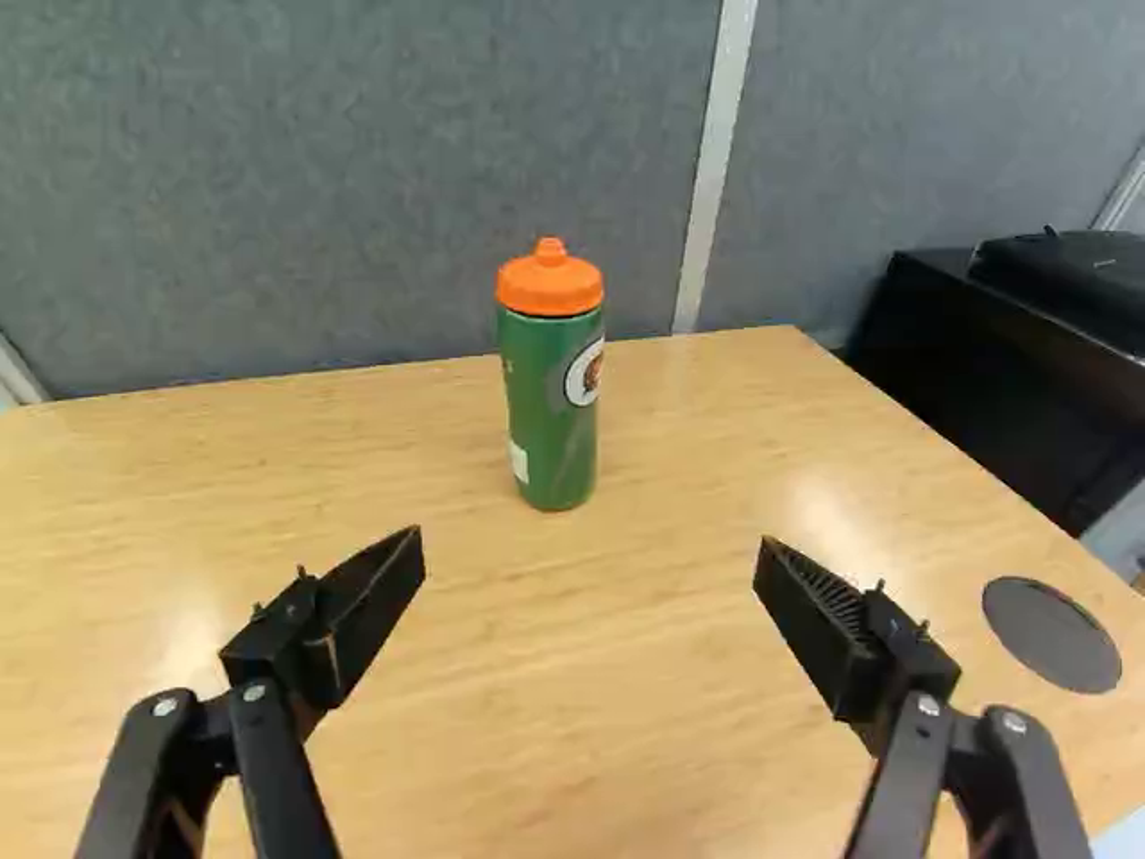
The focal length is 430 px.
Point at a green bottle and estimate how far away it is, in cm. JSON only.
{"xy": [537, 417], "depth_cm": 30.8}
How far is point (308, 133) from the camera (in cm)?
41.1
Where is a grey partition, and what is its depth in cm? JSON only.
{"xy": [358, 199], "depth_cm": 45.8}
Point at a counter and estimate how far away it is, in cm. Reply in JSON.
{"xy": [716, 716], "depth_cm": 25.6}
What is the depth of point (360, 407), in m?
0.48
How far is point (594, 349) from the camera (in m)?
0.29
